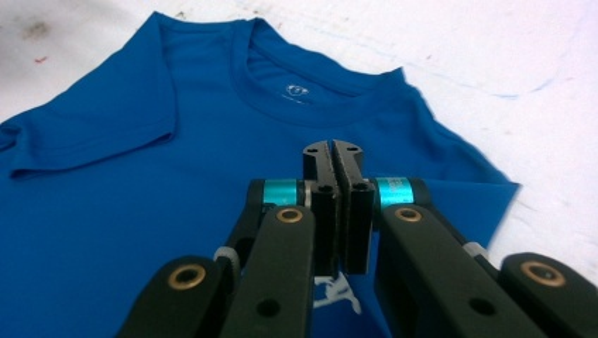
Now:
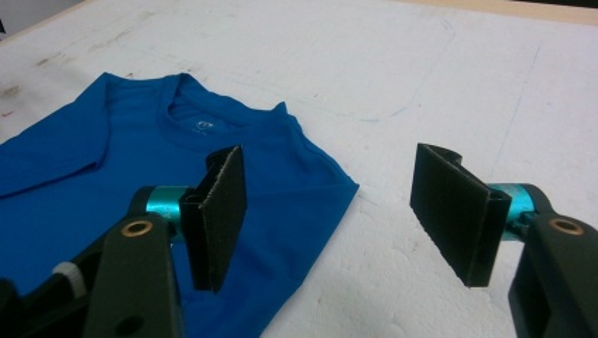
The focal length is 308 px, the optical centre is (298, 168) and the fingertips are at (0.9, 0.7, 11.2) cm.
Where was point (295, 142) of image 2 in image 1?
[423, 122]
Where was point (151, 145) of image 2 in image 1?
[232, 113]
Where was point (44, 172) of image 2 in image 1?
[110, 142]
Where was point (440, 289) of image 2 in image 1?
out of view
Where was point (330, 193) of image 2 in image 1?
[481, 194]
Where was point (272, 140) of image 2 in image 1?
[391, 117]
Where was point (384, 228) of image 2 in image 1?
[547, 241]
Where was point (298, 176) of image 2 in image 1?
[431, 167]
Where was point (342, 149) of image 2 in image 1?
[476, 134]
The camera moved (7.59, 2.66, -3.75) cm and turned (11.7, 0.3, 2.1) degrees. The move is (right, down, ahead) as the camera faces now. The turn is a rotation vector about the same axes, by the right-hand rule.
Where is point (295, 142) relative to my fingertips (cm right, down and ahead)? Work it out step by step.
In image 1: (423, 122)
Lens distortion: small
Without the rotation = (423, 122) rotated by (-11.7, -0.3, -2.1) degrees = (419, 181)
Disparity in x = 419 − 295 = 124 px
Pixels from centre = 419 − 298 = 121 px
Depth = (focal length × move right − pixels from centre × move ahead) / disparity = (308 × 7.59 − 121 × (-3.75)) / 124 = (2337.72 − (-453.75)) / 124 = 2791.47 / 124 = 22.5 cm
Right of the camera = (x − centre x) × depth / focal length = (295 − 298) × 22.5 / 308 = -0.2 cm
Down from the camera = (y − centre y) × depth / focal length = (142 − 168) × 22.5 / 308 = -1.9 cm
From the fingertips = (right, down, depth) − fingertips = (-0.2, -1.9, 22.5) − (0.9, 0.7, 11.2) = (-1.1, -2.6, 11.3) cm
If I closed now, would that point be between the fingertips? no
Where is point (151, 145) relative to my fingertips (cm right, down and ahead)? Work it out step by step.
In image 1: (232, 113)
Lens distortion: small
Without the rotation = (232, 113) rotated by (-11.7, -0.3, -2.1) degrees = (230, 179)
Disparity in x = 230 − 151 = 79 px
Pixels from centre = 230 − 298 = -68 px
Depth = (focal length × move right − pixels from centre × move ahead) / disparity = (308 × 7.59 − (-68) × (-3.75)) / 79 = (2337.72 − 255) / 79 = 2082.72 / 79 = 26.4 cm
Right of the camera = (x − centre x) × depth / focal length = (151 − 298) × 26.4 / 308 = -12.6 cm
Down from the camera = (y − centre y) × depth / focal length = (145 − 168) × 26.4 / 308 = -2.0 cm
From the fingertips = (right, down, depth) − fingertips = (-12.6, -2.0, 26.4) − (0.9, 0.7, 11.2) = (-13.5, -2.7, 15.2) cm
If I closed now, would that point be between the fingertips? no
